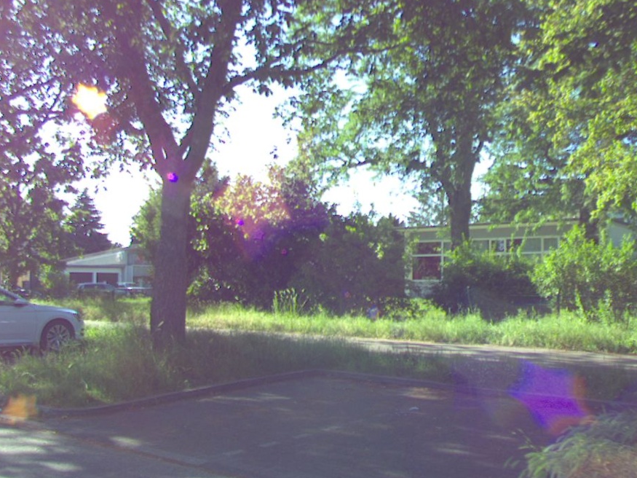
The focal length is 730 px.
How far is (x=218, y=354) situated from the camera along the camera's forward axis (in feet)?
35.3

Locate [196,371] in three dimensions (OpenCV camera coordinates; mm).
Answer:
(-1699, 1800, 10054)

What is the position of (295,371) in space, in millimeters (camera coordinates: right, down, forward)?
(-357, 1944, 10863)

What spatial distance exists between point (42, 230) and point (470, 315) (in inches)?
977

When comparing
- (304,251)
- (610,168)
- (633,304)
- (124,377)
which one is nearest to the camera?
(124,377)

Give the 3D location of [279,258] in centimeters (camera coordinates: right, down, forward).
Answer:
(-118, 57, 2226)

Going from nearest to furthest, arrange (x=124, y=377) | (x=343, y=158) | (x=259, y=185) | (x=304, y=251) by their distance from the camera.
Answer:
(x=124, y=377), (x=304, y=251), (x=259, y=185), (x=343, y=158)

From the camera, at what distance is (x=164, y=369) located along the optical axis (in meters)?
9.68

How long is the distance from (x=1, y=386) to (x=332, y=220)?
13.5 meters

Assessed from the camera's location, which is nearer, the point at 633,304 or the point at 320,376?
the point at 320,376

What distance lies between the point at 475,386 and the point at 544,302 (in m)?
9.66

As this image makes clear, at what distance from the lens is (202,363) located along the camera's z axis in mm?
10314

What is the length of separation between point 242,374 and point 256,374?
21 cm

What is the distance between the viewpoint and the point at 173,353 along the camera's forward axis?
10302 millimetres

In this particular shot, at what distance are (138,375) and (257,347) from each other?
242cm

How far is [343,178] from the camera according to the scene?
3594cm

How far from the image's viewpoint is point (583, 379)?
9175 millimetres

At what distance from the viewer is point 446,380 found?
31.9 ft

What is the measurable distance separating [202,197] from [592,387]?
1875cm

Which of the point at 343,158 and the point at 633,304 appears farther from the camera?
the point at 343,158

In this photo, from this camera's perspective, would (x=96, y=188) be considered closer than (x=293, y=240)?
Yes

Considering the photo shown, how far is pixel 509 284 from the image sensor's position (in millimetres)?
18188

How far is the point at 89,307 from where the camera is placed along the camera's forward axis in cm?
2826
